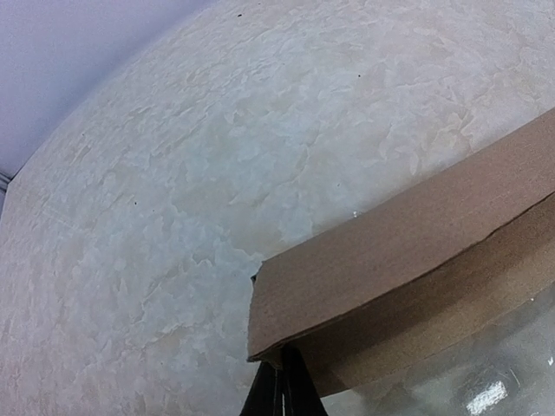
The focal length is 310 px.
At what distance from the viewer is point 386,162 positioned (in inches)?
8.51

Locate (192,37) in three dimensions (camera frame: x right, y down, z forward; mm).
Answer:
(-139, -278, 433)

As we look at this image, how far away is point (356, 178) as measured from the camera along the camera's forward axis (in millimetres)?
220

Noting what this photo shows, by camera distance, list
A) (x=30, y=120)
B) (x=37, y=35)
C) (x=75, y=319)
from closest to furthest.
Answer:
(x=75, y=319), (x=37, y=35), (x=30, y=120)

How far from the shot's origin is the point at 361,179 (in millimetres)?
218

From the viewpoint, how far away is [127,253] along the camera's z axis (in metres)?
0.273

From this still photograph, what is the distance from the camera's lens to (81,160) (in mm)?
397

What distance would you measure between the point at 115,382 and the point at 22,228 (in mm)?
376

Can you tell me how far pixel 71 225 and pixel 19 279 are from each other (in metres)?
0.160

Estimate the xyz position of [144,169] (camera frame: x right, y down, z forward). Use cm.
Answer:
(-15.0, -4.4, 31.9)

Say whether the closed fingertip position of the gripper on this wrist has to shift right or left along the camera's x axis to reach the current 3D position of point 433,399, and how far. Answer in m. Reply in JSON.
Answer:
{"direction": "right", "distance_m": 0.089}

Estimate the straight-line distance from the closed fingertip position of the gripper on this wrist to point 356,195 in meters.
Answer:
0.145

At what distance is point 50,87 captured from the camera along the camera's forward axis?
0.480 m

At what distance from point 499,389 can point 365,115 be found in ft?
0.739

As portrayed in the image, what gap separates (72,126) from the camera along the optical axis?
0.478 metres

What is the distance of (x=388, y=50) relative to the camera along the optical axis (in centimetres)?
26.7

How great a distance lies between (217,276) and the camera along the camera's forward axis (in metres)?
0.226

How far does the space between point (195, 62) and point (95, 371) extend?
1.303ft

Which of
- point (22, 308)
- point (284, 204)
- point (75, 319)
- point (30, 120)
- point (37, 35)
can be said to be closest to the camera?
point (284, 204)

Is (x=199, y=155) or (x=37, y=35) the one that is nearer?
(x=199, y=155)

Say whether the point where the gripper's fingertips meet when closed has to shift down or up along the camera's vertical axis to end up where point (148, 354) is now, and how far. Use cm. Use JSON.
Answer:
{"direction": "down", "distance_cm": 6.9}

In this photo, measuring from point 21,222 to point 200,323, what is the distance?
0.460m

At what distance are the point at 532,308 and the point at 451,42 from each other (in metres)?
0.256

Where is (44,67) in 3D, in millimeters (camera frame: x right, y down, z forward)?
(-467, -282, 440)

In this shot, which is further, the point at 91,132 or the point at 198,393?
the point at 91,132

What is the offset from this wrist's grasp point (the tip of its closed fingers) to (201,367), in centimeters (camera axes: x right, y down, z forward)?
(-5.7, 6.5, 10.4)

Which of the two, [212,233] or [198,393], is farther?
[212,233]
